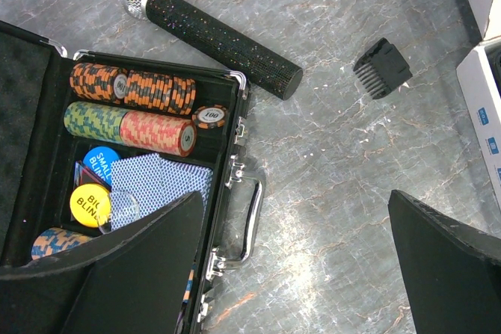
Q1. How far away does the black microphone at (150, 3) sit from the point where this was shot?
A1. roughly 35 cm

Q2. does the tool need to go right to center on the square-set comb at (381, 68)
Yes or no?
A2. yes

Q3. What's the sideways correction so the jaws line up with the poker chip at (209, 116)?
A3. left by 9 cm

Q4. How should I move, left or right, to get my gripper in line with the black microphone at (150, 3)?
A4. left

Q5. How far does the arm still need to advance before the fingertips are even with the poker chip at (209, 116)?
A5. roughly 17 cm

